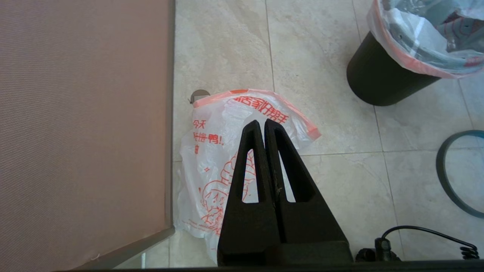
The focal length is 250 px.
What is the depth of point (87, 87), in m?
0.328
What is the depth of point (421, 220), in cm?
67.2
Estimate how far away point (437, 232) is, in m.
0.666
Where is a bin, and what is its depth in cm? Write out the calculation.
Location: (377, 81)
Edges: (352, 57), (410, 95)
Apparent size = √((410 − 352)² + (95 − 57)²) = 69 px
Actual size ≈ 19.0 cm
Distance from the camera = focal length × actual size ÷ apparent size = 250 × 19.0 ÷ 69 = 68.8 cm
